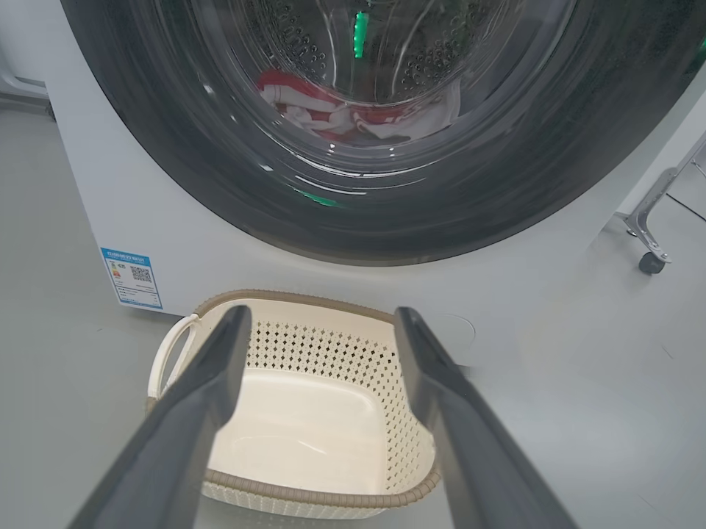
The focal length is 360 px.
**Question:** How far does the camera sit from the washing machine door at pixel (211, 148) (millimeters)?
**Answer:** 335 millimeters

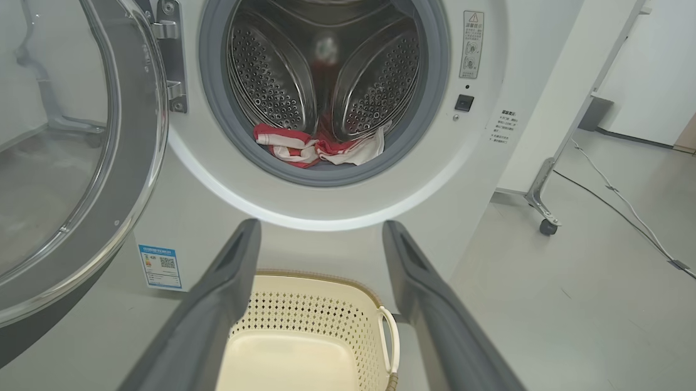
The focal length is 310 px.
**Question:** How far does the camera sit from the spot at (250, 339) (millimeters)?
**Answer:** 563 millimeters

